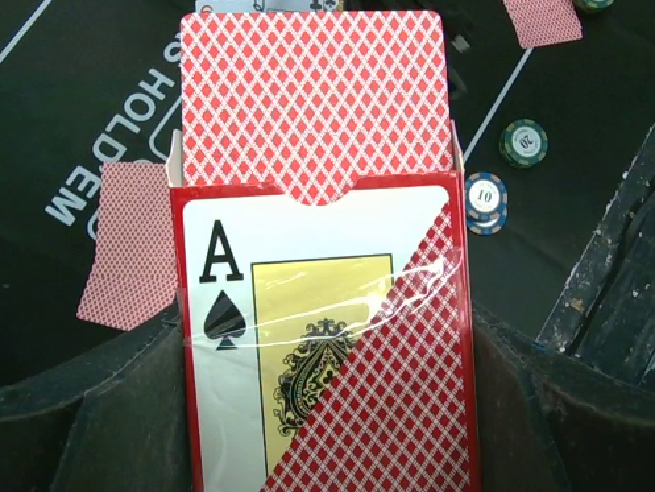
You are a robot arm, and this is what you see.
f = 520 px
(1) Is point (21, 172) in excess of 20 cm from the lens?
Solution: Yep.
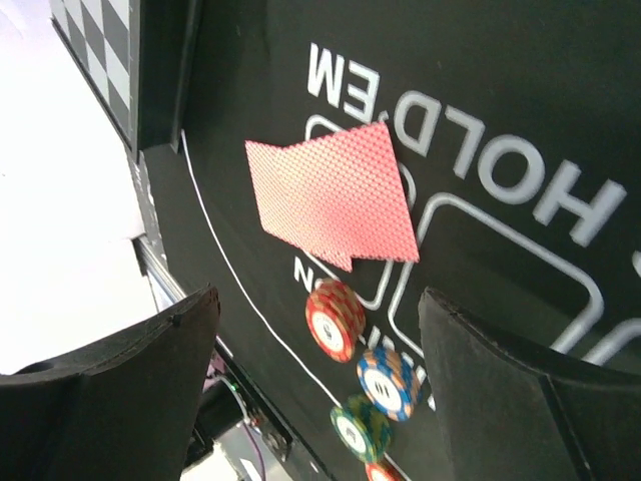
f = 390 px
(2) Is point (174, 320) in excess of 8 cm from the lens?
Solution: Yep.
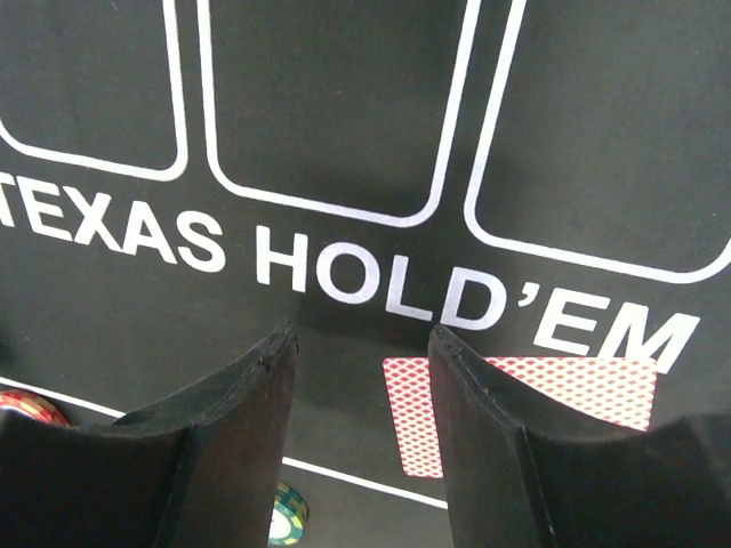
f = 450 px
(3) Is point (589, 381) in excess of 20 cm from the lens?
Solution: Nope.
